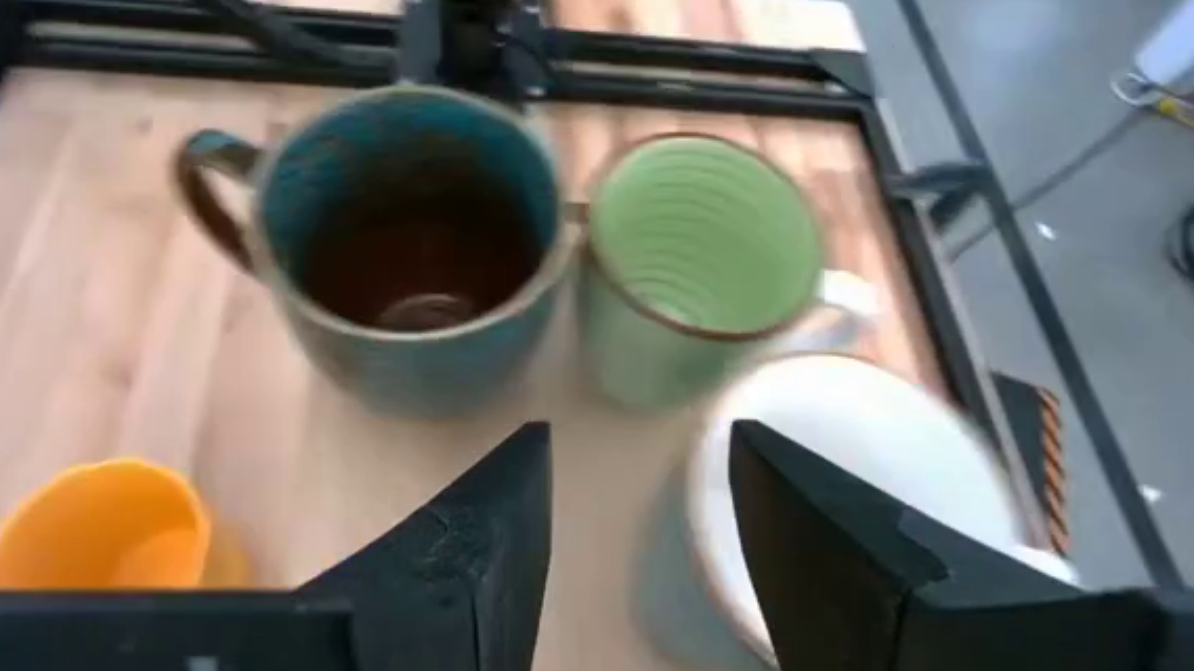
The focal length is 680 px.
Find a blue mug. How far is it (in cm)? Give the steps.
Pixel: (414, 147)
Edges: (286, 313), (519, 120)
Size in pixels = sqrt((519 - 286)**2 + (313 - 120)**2) = 303 px
Physical size ~ 9.7 cm
Distance from the camera = focal length * physical size / size in pixels = 680 * 9.7 / 303 = 21.8 cm
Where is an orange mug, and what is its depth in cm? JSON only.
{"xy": [112, 531], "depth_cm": 34.7}
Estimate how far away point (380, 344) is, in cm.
20.0
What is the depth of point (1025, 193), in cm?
203.0
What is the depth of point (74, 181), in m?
0.492
